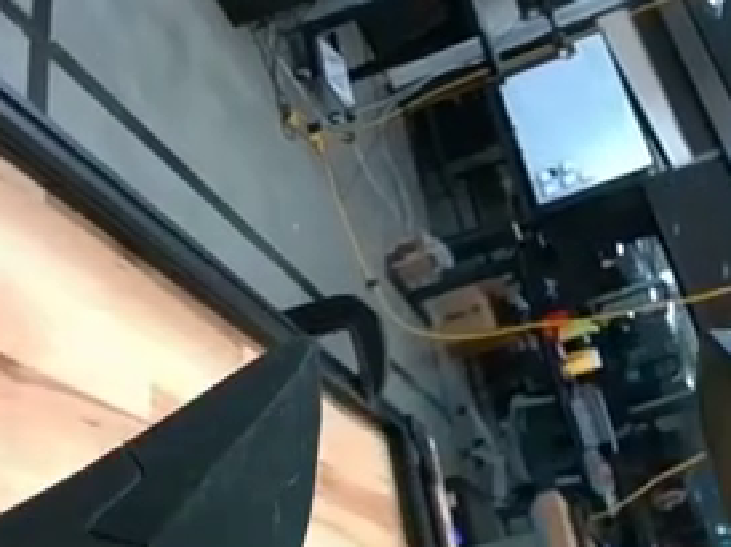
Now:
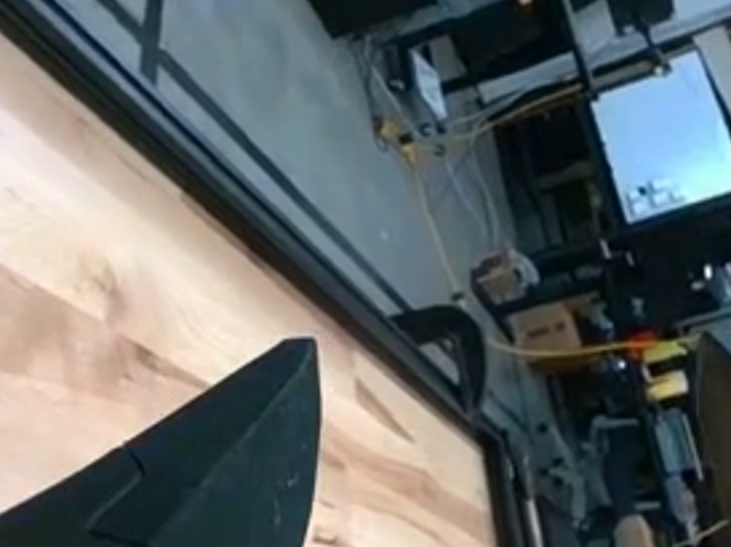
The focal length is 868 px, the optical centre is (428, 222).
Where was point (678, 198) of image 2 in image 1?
[587, 179]
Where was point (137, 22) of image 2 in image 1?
[25, 14]
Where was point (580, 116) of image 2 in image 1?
[489, 99]
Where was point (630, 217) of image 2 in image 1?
[542, 199]
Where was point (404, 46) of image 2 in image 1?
[310, 34]
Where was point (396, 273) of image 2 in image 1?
[308, 263]
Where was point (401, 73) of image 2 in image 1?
[307, 61]
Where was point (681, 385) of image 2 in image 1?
[595, 361]
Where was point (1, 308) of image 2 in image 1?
out of view
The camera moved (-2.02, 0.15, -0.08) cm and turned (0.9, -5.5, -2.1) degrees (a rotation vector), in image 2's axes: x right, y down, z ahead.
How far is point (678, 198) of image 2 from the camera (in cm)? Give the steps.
Same point in image 1: (587, 179)
Lens distortion: small
With the camera's turn undone = (587, 179) rotated by (-0.9, 5.5, 2.1) degrees = (676, 199)
Shift in x = 676 - 678 = -2 px, too small to triangulate
Depth by eye ≈ 456.9 cm
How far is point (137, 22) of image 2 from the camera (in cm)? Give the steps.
Same point in image 1: (25, 14)
Lens distortion: small
With the camera's turn undone = (25, 14) rotated by (-0.9, 5.5, 2.1) degrees = (131, 23)
Shift in x = 131 - 137 = -6 px, too small to triangulate
Depth by eye ≈ 224.5 cm
